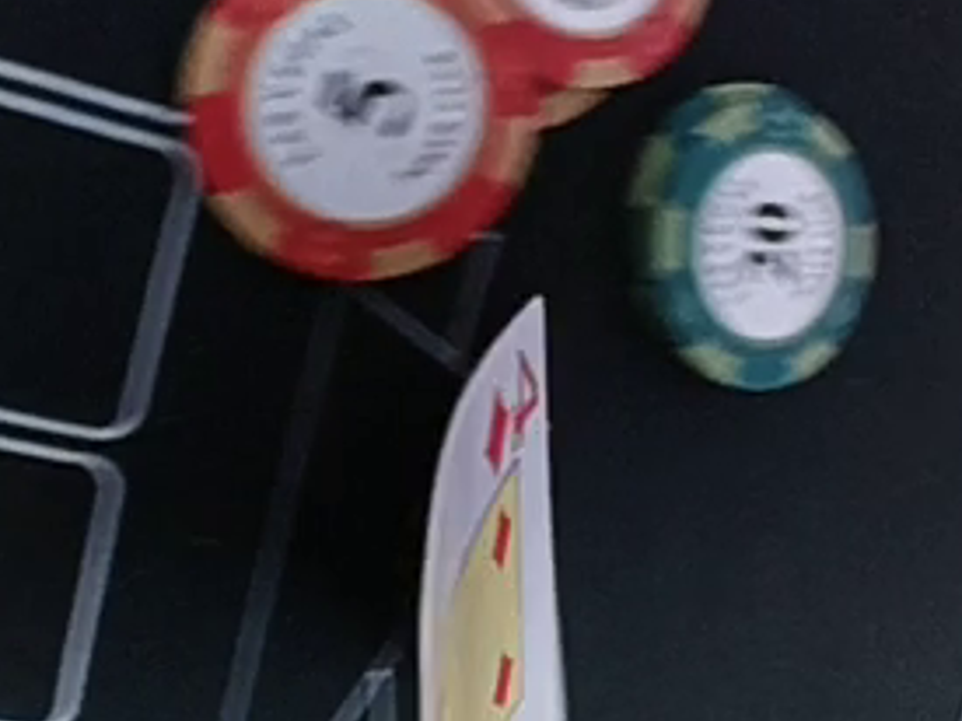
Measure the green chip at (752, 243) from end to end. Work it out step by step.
Actual size ≈ 4.2 cm
Edge pixels: (752, 85), (752, 390)
Size in the image = 390 - 85 = 305 px
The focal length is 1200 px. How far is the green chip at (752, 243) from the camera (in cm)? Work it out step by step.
Distance from the camera = focal length × actual size / size in the image = 1200 × 4.2 / 305 = 16.5 cm
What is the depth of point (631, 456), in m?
0.160
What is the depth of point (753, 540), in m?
0.172
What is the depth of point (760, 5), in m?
0.165
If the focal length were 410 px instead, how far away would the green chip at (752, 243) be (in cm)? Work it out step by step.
Distance from the camera = focal length × actual size / size in the image = 410 × 4.2 / 305 = 5.6 cm
